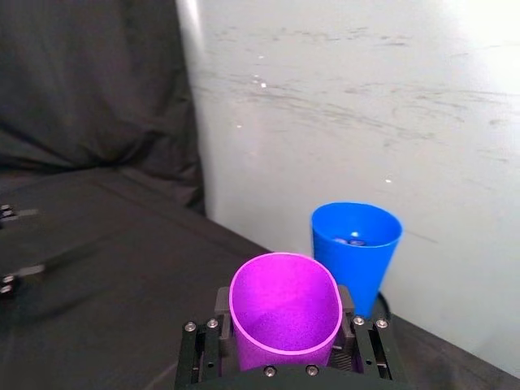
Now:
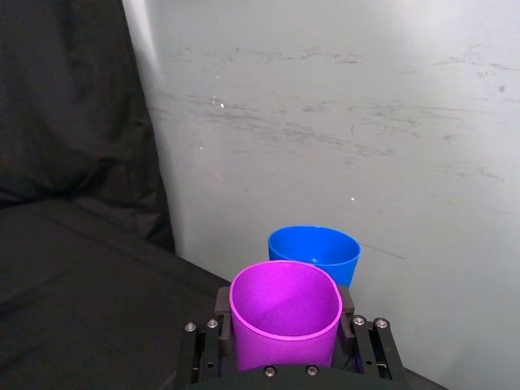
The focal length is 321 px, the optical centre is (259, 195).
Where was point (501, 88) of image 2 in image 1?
out of view
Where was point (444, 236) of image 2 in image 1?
[479, 221]
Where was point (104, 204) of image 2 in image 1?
[147, 175]
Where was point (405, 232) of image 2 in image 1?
[440, 216]
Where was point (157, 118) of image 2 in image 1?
[198, 96]
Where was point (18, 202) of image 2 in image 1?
[71, 168]
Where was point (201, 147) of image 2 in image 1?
[239, 125]
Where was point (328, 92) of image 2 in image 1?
[372, 74]
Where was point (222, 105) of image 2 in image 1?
[263, 84]
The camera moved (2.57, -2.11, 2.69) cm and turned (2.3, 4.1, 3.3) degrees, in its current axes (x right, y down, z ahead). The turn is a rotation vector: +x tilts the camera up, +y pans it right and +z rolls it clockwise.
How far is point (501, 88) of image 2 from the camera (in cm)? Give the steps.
Same point in image 1: out of view, so can't triangulate
Depth ≈ 40.1 cm
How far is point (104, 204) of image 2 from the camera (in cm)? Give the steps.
Same point in image 1: (147, 175)
Lens distortion: small
With the camera's turn undone = (147, 175) rotated by (-2.3, -4.1, -3.3) degrees = (120, 195)
Parallax in x = 120 − 104 = 16 px
Pixels from centre = 120 − 259 = -139 px
Depth = (focal length × move right − pixels from centre × move ahead) ÷ parallax = (321 × 2.57 − (-139) × 2.69) ÷ 16 = (824.97 − (-373.91)) ÷ 16 = 1198.88 ÷ 16 = 74.9 cm
